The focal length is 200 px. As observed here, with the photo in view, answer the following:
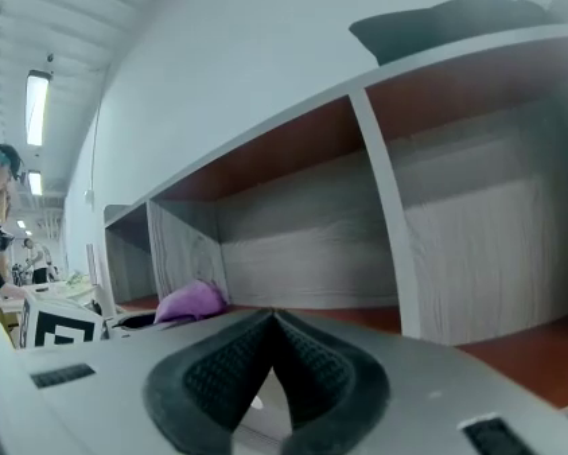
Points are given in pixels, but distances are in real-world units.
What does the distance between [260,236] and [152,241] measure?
172 mm

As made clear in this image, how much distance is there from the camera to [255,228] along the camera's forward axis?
343 mm

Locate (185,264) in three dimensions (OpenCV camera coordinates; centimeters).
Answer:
(-16.3, 6.4, 31.3)

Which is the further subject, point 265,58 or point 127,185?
point 127,185

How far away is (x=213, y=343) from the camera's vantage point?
0.069 m

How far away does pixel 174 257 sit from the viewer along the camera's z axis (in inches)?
11.77

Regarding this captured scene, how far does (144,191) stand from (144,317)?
1.616 feet

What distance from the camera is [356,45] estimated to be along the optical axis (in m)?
0.232

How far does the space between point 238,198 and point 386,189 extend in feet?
0.922

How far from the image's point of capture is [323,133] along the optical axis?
18.4 centimetres

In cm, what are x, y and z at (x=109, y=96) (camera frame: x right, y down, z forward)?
(-123.1, -90.5, 96.3)

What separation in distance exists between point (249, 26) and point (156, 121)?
413mm

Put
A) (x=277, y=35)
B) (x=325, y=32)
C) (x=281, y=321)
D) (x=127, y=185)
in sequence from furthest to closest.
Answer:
1. (x=127, y=185)
2. (x=277, y=35)
3. (x=325, y=32)
4. (x=281, y=321)

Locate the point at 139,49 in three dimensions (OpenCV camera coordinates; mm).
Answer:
(-796, -972, 708)

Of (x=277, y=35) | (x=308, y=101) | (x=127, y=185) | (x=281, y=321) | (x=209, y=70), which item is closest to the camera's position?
(x=281, y=321)

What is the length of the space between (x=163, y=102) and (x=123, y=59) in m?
1.101

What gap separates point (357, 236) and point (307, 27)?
1.226 feet

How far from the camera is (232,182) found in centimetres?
28.7

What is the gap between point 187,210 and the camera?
1.097ft

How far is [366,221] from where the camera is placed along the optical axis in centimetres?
25.2

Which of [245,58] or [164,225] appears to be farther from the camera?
[245,58]

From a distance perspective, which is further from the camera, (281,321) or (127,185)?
(127,185)

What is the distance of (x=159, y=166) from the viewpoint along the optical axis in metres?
0.518
